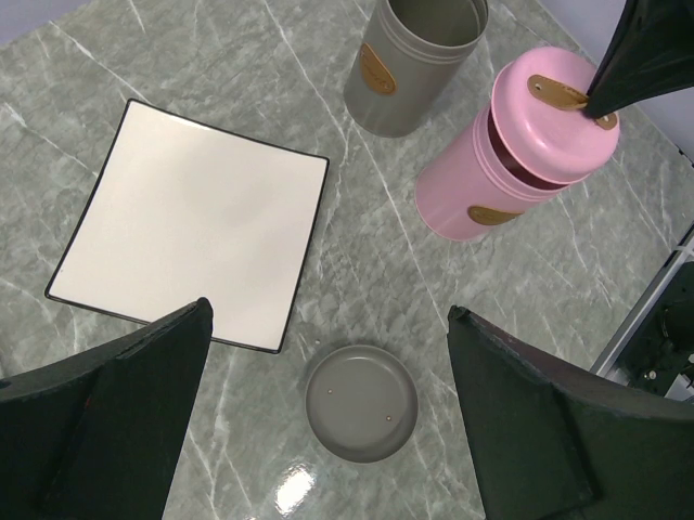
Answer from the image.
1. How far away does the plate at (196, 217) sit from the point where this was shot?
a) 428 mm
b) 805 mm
a)
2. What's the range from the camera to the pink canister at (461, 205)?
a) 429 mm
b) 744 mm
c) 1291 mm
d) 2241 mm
a)
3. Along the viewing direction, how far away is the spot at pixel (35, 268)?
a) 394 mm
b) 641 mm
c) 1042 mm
a)
